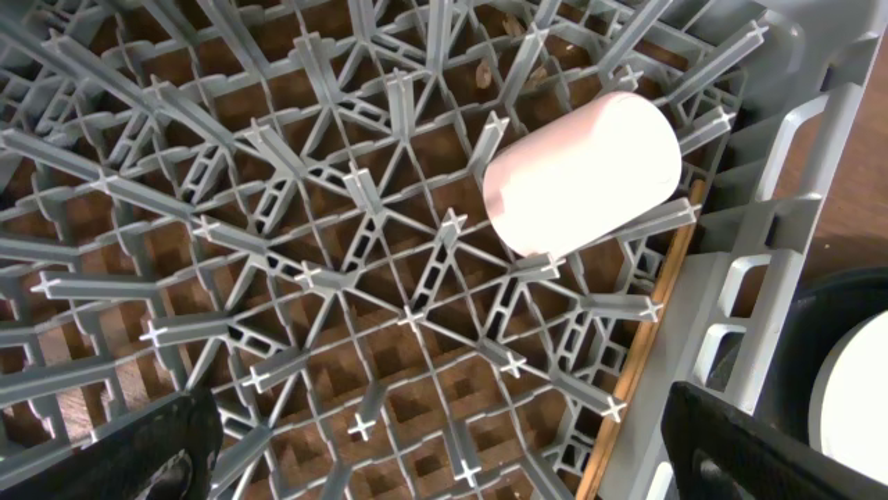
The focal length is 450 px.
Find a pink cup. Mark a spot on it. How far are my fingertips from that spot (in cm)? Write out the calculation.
Where the fingertips would meet: at (440, 410), depth ≈ 9.5 cm
Pink cup: at (582, 171), depth ≈ 20.9 cm
Forward = object depth - fingertip depth = 20.9 - 9.5 = 11.4 cm
Right of the fingertips ≈ 6.5 cm
Down from the fingertips ≈ -7.1 cm
Straight-line distance = √(forward² + right² + down²) = √(11.4² + 6.5² + (-7.1)²) = 14.9 cm
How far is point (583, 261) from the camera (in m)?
0.304
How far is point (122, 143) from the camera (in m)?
0.289
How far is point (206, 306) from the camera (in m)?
0.291
